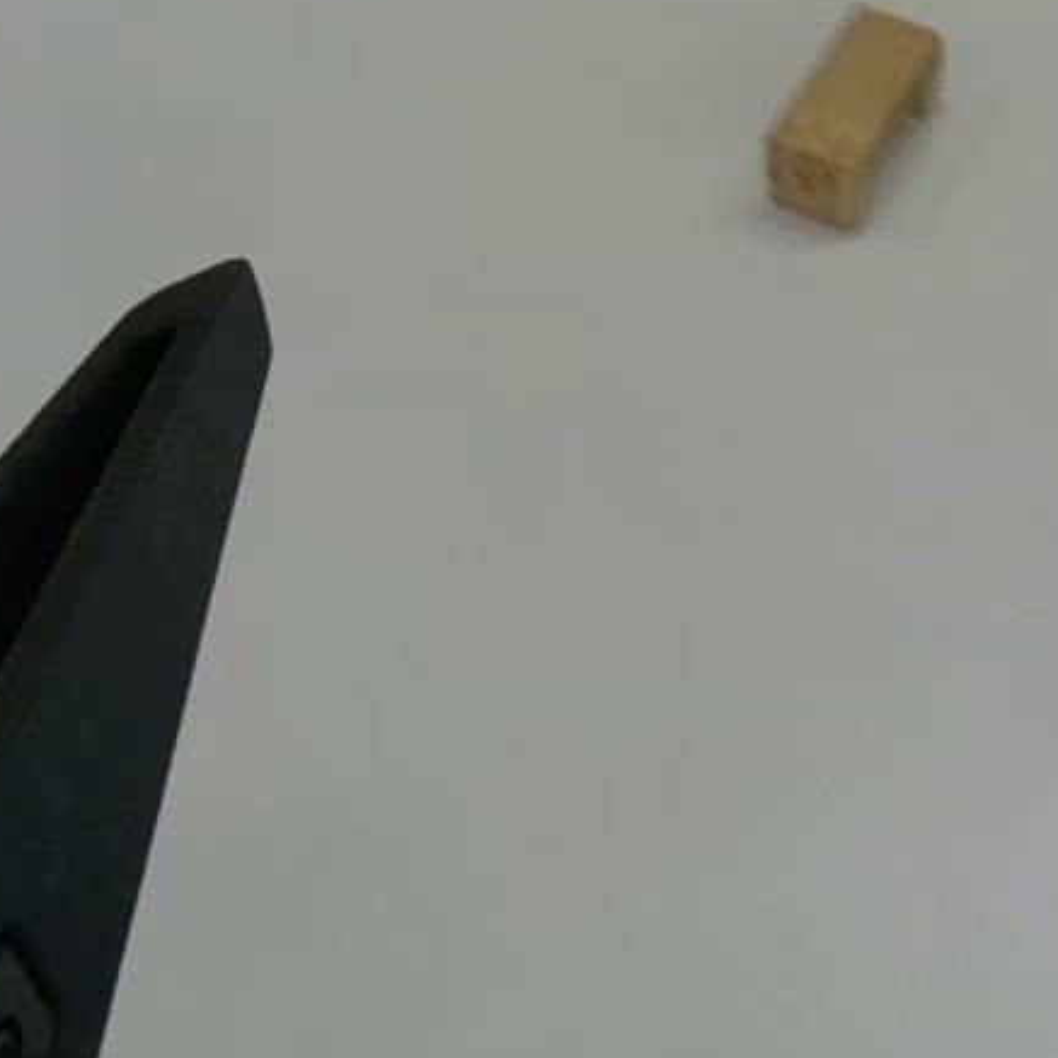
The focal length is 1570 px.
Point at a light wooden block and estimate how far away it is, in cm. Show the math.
Pixel: (872, 88)
Opposite edges: (794, 211), (911, 22)
Apparent span = sqrt((911 - 794)^2 + (211 - 22)^2) = 222 px
Real span: about 6.8 cm
Distance = focal length * real span / apparent span = 1570 * 6.8 / 222 = 48.1 cm
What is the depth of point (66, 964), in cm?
8.1
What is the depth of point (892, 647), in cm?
39.4
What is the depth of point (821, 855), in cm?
36.6
